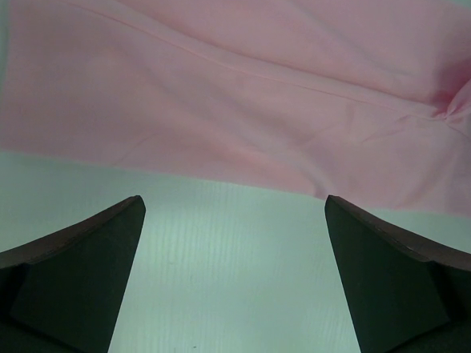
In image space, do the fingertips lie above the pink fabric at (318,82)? no
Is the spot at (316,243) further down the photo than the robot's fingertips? yes
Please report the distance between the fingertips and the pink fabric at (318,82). about 6.7 in
